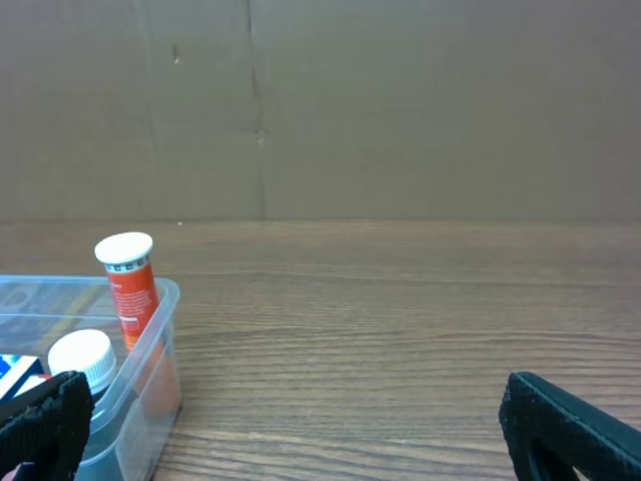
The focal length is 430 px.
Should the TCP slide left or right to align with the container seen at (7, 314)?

left

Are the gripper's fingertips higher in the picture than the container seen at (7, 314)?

no

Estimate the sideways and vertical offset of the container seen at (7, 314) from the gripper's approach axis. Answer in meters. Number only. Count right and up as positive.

(-0.222, -0.122)

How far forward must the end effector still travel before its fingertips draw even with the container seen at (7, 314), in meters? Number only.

0.207

